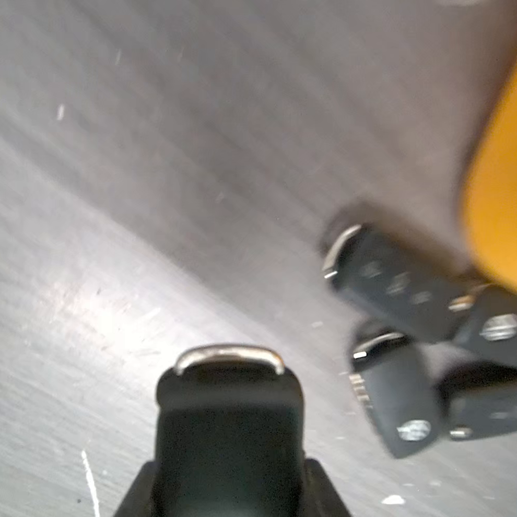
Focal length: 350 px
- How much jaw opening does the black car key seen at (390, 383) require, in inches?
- 1.2 in
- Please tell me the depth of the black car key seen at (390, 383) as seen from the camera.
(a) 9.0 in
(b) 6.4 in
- (b)
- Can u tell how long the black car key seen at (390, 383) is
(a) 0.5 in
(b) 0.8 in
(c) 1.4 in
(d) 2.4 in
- (d)
